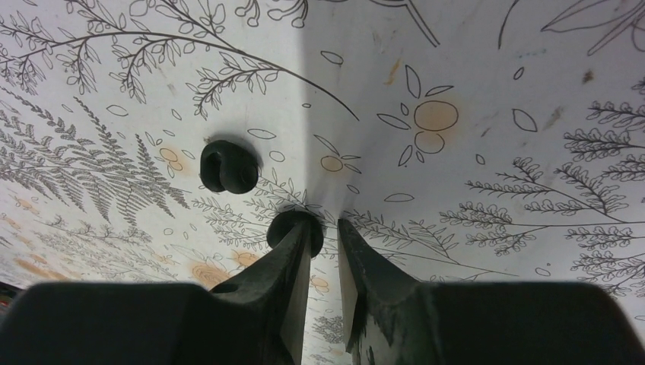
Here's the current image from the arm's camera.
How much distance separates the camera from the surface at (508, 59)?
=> 0.082 metres
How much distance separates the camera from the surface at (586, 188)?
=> 0.102 metres
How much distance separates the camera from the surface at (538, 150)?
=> 0.097 metres
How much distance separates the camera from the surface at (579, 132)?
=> 0.090 metres
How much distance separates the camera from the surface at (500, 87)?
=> 0.087 metres
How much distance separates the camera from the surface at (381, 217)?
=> 0.139 metres
